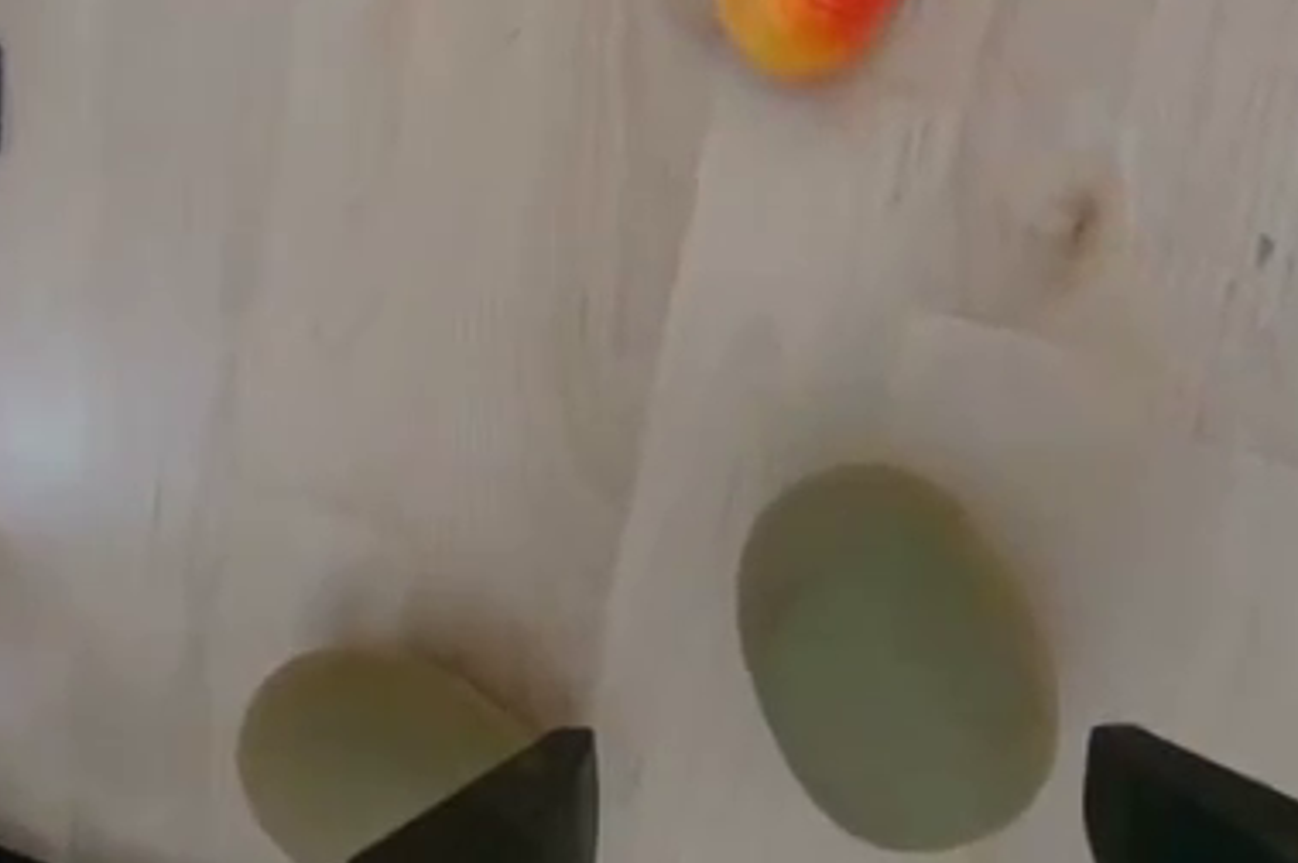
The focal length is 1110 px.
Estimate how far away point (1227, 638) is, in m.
0.22
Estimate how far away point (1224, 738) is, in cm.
22.2
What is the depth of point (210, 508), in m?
0.28
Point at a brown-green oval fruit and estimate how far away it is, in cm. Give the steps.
Position in the image: (899, 659)
Edges: (806, 481), (982, 833)
Span in pixels = √((982 − 806)² + (833 − 481)²) = 394 px
Real span ≈ 7.3 cm
Depth = focal length × real span / span in pixels = 1110 × 7.3 / 394 = 20.6 cm
